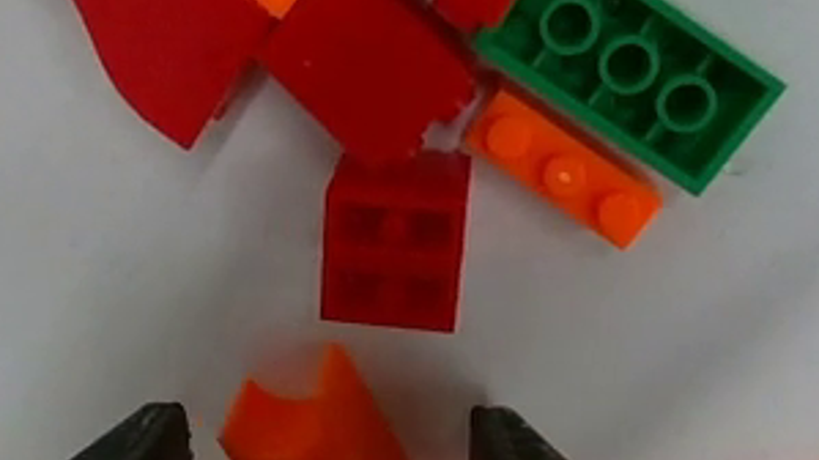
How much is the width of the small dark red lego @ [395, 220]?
0.016 m

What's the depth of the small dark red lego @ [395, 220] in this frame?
0.120 m

